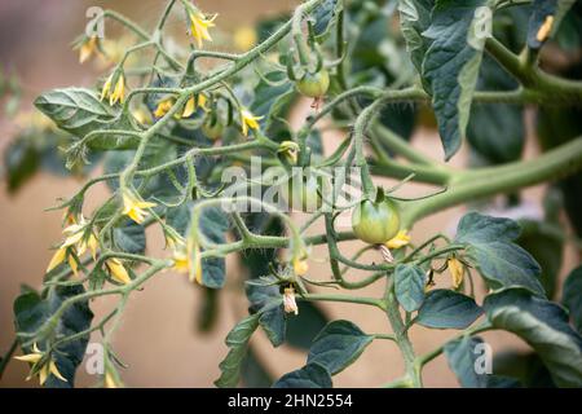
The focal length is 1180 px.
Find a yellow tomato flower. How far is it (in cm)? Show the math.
Location: (44, 368)
Edges: (23, 355), (66, 381)
Size in the image = √((66 − 23)² + (381 − 355)²) = 50 px
Actual size ≈ 2.0 cm
Distance = focal length × actual size / size in the image = 1180 × 2.0 / 50 = 47.2 cm
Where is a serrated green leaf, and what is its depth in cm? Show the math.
Location: (65, 327)
Edges: (32, 291), (74, 383)
Size in the image = √((74 − 32)² + (383 − 291)²) = 101 px
Actual size ≈ 4.4 cm
Distance = focal length × actual size / size in the image = 1180 × 4.4 / 101 = 51.4 cm
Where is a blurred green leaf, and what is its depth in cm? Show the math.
Location: (498, 251)
Edges: (463, 216), (543, 294)
Size in the image = √((543 − 463)² + (294 − 216)²) = 112 px
Actual size ≈ 4.5 cm
Distance = focal length × actual size / size in the image = 1180 × 4.5 / 112 = 47.4 cm
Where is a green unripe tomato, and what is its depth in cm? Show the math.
Location: (375, 221)
Edges: (352, 227), (398, 215)
Size in the image = √((398 − 352)² + (227 − 215)²) = 48 px
Actual size ≈ 1.9 cm
Distance = focal length × actual size / size in the image = 1180 × 1.9 / 48 = 46.7 cm
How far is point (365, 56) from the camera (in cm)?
75.7
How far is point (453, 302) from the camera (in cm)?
46.6
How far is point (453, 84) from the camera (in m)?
0.45
